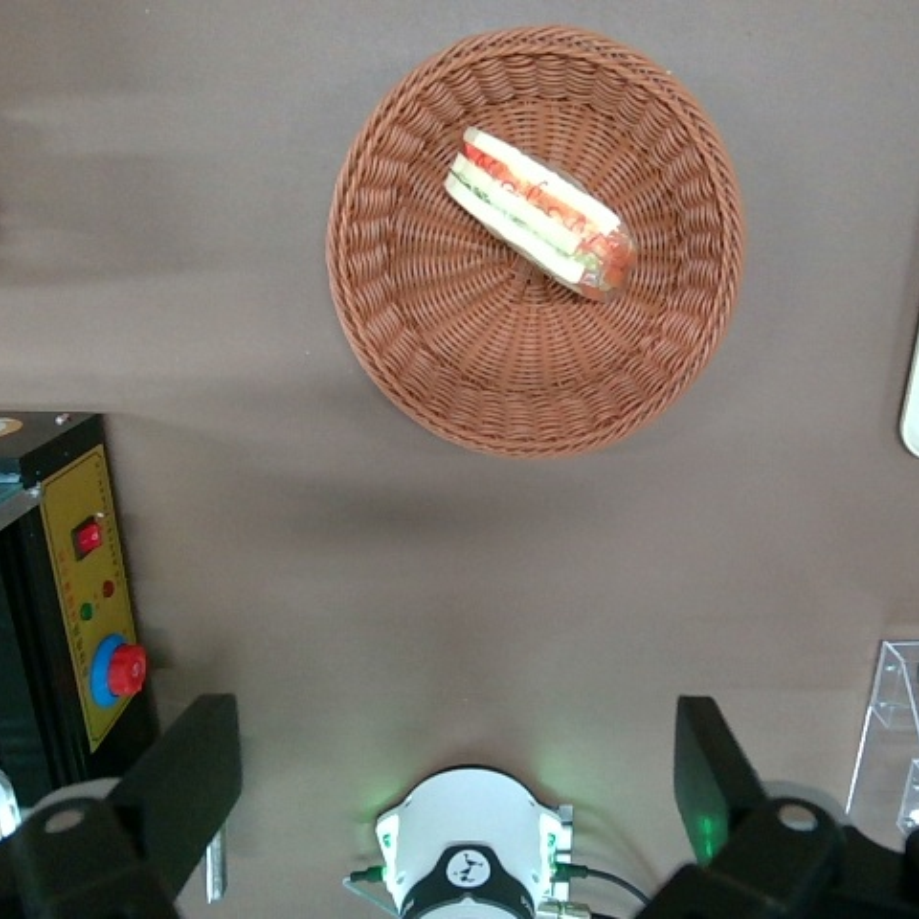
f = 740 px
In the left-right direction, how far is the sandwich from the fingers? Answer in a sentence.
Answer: It comes to 2.7 cm right.
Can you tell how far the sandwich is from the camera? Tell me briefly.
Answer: 46.6 cm.
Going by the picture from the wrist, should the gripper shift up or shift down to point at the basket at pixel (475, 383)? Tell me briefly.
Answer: Looks like up.
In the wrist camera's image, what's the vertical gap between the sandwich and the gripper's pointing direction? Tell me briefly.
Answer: 16.1 cm up in the wrist view.
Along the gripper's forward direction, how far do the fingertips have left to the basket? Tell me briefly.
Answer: 44.5 cm ahead.
